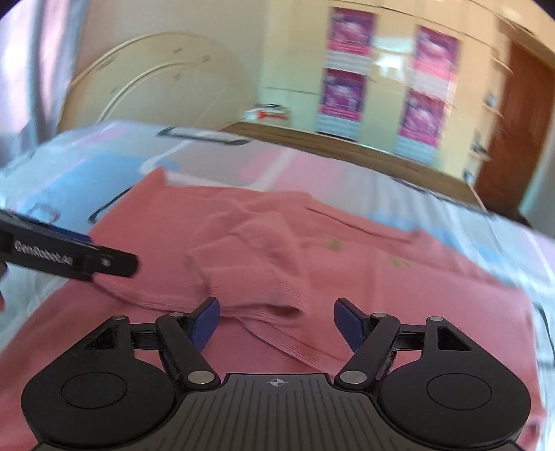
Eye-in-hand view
Who's closer to the camera, pixel [182, 364] or pixel [279, 296]? Tell me briefly.
Going with pixel [182, 364].

the depth at pixel [292, 340]? Tell me briefly.
18.8 cm from the camera.

Are the camera and pixel [477, 228] separated by more than 70 cm? Return a boolean.
false

In terms of distance to the camera, which is greater: pixel [97, 61] or pixel [304, 396]? Tell me briefly.
The farther one is pixel [97, 61].

